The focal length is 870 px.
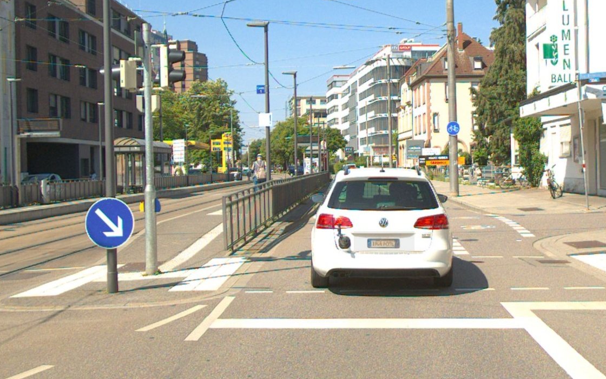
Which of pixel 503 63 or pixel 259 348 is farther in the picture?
pixel 503 63

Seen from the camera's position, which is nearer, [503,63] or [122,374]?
[122,374]

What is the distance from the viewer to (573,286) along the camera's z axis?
414 inches

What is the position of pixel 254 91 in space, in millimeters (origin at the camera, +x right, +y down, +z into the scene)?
(-1222, -2351, 22163)

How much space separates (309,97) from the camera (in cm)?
4441

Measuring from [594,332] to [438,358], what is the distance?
72.8 inches

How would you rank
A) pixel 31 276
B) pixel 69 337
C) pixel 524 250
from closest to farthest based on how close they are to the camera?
1. pixel 69 337
2. pixel 31 276
3. pixel 524 250

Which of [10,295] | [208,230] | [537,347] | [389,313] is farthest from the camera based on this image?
[208,230]

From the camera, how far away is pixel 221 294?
10.4 meters

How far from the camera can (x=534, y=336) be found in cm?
787

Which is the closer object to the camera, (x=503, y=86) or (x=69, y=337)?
(x=69, y=337)

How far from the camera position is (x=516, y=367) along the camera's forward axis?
21.6 ft

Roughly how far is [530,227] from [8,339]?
13010 mm

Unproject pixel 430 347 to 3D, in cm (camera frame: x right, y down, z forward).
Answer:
(109, 128, 745)

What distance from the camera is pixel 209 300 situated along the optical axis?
10.2m

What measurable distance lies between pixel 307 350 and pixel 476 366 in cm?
149

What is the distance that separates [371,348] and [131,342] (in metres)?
2.14

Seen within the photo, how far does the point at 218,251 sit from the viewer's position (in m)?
15.5

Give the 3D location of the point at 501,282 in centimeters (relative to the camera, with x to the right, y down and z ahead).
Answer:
(254, 115, 1110)

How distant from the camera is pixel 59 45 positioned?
70.3m

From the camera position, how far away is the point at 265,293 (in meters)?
10.5

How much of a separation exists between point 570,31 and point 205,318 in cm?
2875

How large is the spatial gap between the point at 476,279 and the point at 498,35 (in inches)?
2204
